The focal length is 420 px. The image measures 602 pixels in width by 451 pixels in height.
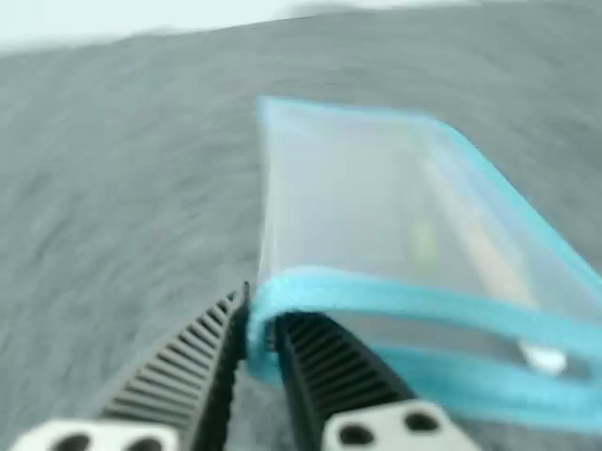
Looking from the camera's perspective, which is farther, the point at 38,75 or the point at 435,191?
the point at 38,75

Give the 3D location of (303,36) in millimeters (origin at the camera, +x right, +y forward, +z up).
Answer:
(4, 401, 179)

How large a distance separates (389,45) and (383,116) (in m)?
0.113

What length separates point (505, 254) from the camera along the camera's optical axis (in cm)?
20.3

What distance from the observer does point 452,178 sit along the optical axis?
24.0 centimetres

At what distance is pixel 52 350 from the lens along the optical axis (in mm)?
210

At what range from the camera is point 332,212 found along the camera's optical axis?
0.738ft

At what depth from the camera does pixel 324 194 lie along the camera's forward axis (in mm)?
235

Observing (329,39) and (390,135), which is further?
(329,39)

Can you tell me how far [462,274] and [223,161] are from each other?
0.172 meters

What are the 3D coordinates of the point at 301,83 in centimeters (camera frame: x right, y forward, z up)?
(0.2, 34.9, 11.8)

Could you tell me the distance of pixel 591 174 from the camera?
0.256m

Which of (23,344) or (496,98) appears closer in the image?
(23,344)

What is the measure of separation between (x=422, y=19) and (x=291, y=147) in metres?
0.238

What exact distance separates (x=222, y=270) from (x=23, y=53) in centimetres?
34.1

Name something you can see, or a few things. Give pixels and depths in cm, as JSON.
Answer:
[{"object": "grey carpet-like table cover", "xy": [112, 170], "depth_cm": 29.2}]

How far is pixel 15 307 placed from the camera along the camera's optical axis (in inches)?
8.92

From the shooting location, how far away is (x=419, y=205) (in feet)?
0.736
